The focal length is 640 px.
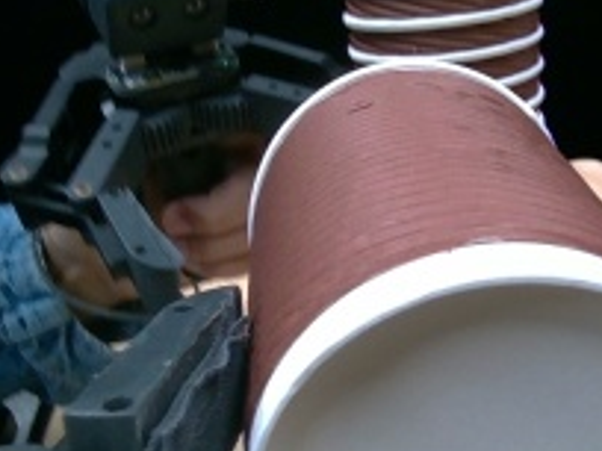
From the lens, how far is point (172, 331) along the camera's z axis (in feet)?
0.267

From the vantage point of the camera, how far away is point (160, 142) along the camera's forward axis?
249mm

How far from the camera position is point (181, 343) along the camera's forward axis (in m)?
0.078

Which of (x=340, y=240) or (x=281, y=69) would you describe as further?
(x=281, y=69)

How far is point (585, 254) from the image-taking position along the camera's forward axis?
0.065 metres

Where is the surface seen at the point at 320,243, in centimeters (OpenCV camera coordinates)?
(0.3, 0.2, 8.4)

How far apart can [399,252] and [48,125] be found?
191 mm

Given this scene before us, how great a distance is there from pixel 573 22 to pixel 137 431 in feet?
5.366

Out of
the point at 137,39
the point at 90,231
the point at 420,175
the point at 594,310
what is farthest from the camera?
the point at 137,39

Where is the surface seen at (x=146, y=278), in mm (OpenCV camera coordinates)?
(-41, 15, 183)

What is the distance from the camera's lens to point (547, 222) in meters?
0.072

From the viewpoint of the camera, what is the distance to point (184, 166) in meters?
0.261

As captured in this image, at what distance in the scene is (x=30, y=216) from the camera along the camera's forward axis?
0.223 metres

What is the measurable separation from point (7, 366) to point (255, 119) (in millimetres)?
222

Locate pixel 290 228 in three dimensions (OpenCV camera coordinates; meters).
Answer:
(-0.001, 0.001, 0.097)

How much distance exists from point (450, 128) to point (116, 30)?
0.174 m

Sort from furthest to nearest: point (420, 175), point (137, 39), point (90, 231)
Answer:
point (137, 39)
point (90, 231)
point (420, 175)

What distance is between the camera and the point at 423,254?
0.068 metres

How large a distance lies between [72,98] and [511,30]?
17.1 cm

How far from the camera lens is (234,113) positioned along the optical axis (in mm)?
254

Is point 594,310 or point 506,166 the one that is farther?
point 506,166

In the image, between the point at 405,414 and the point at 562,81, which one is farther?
the point at 562,81

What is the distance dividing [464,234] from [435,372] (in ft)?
0.051
